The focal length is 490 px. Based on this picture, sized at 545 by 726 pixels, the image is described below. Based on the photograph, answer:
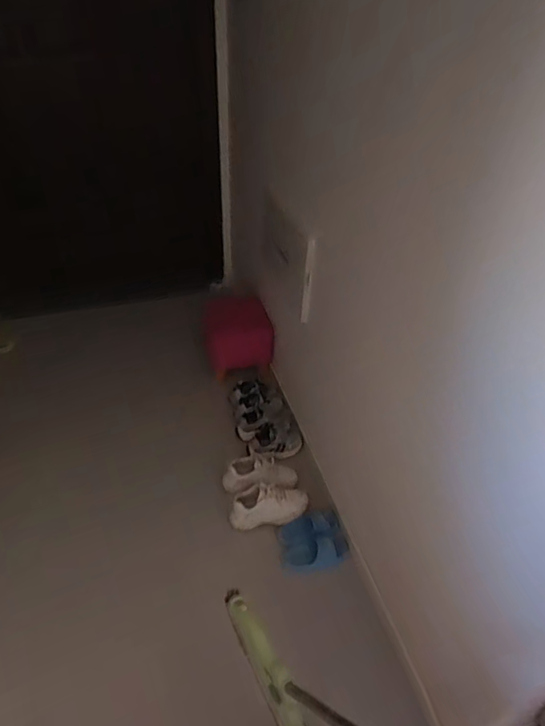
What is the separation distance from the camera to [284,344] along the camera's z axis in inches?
64.75

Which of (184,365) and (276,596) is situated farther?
(184,365)

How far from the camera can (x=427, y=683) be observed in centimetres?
111.9

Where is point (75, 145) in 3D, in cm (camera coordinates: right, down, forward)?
(-75.5, -83.5, 188.7)

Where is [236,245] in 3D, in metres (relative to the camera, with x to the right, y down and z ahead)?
(-0.156, -0.503, 2.105)

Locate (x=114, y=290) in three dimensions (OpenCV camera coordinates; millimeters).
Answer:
(-679, -311, 2109)

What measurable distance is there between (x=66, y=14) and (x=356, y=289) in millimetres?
1377

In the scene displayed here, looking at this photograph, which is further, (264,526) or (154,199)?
(154,199)

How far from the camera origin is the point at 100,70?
1759 millimetres

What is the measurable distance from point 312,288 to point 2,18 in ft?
4.50

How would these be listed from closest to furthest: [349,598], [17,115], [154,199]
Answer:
1. [349,598]
2. [17,115]
3. [154,199]

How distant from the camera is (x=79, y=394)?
1.86 meters

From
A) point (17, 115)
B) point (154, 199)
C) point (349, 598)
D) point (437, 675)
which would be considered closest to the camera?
point (437, 675)

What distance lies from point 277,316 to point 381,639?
99.0 cm

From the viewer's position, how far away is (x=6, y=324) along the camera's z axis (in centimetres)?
192.5

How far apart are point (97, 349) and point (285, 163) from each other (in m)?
1.06

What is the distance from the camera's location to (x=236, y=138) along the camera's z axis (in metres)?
1.86

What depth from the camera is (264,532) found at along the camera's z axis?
1.44 meters

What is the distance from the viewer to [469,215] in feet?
3.14

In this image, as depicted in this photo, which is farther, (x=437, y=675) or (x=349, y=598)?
(x=349, y=598)

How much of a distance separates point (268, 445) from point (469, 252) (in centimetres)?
86.4

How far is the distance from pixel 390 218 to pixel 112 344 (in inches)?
51.28

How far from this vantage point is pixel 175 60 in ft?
5.70
